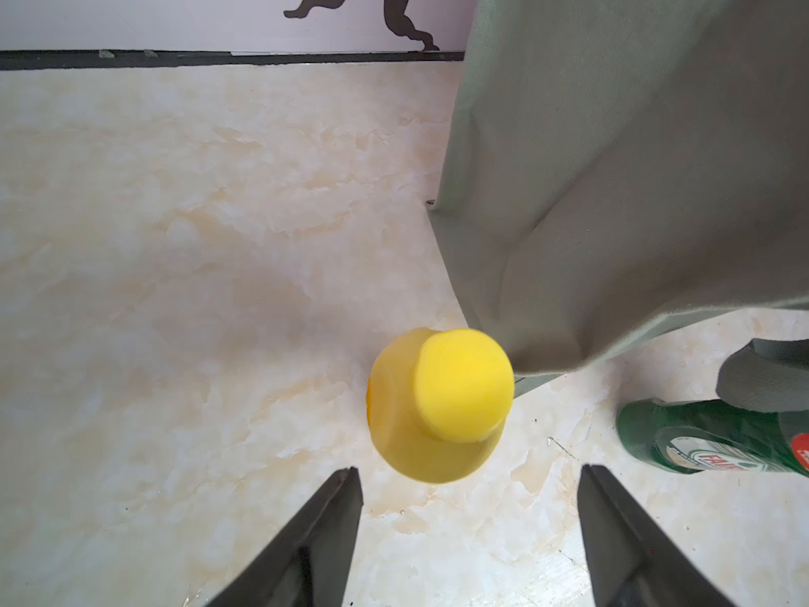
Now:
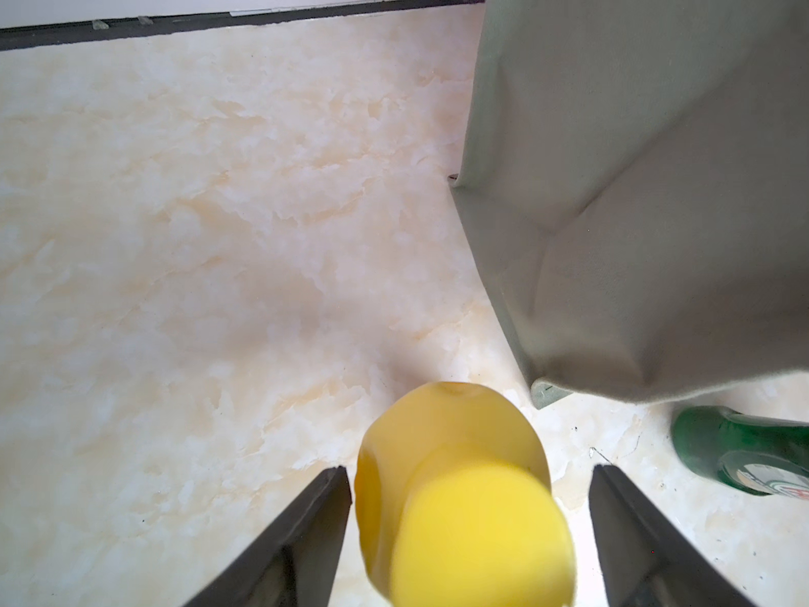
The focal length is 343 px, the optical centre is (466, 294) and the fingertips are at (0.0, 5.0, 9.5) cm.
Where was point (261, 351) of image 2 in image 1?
[250, 349]
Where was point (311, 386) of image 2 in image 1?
[297, 382]
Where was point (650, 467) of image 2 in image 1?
[600, 454]
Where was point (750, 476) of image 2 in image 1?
[676, 450]
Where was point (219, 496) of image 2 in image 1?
[204, 484]
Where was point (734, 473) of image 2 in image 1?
[664, 451]
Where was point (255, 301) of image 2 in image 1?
[246, 304]
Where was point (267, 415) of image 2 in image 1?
[254, 408]
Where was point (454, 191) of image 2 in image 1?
[431, 214]
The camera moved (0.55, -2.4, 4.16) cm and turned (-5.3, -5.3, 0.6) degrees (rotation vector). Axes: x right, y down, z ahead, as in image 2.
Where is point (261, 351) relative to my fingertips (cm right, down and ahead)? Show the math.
Same point in image 1: (250, 349)
Lens distortion: small
Without the rotation = (250, 349) rotated by (5.3, 5.3, -0.6) degrees = (294, 317)
Shift in y = 317 - 351 = -34 px
Pixels from centre = 317 - 294 = 23 px
Depth = (focal length * move down - pixels from centre * move ahead) / shift = (343 * (-2.4) - 23 * 4.16) / (-34) = (-823.2 - 95.68) / (-34) = -918.88 / (-34) = 27.0 cm
Right of the camera ≈ -16.3 cm
Down from the camera ≈ 4.2 cm
From the fingertips = (right, down, depth) - fingertips = (-16.3, 4.2, 27.0) - (0.0, 5.0, 9.5) = (-16.3, -0.8, 17.5) cm
Would the fingertips close on that exact spot? no
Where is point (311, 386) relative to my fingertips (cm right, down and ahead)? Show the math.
Same point in image 1: (297, 382)
Lens distortion: small
Without the rotation = (297, 382) rotated by (5.3, 5.3, -0.6) degrees = (338, 348)
Shift in y = 348 - 386 = -38 px
Pixels from centre = 348 - 294 = 54 px
Depth = (focal length * move down - pixels from centre * move ahead) / shift = (343 * (-2.4) - 54 * 4.16) / (-38) = (-823.2 - 224.64) / (-38) = -1047.84 / (-38) = 27.6 cm
Right of the camera ≈ -12.6 cm
Down from the camera ≈ 6.9 cm
From the fingertips = (right, down, depth) - fingertips = (-12.6, 6.9, 27.6) - (0.0, 5.0, 9.5) = (-12.6, 1.9, 18.1) cm
Would the fingertips close on that exact spot? no
